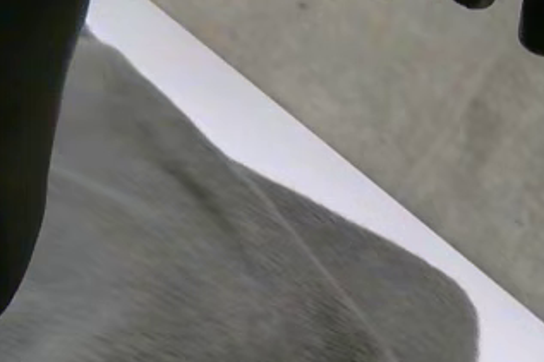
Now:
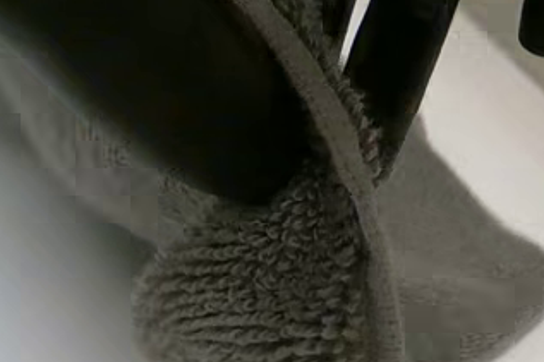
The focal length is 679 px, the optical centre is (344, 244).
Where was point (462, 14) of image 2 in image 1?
[211, 53]
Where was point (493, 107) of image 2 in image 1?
[246, 148]
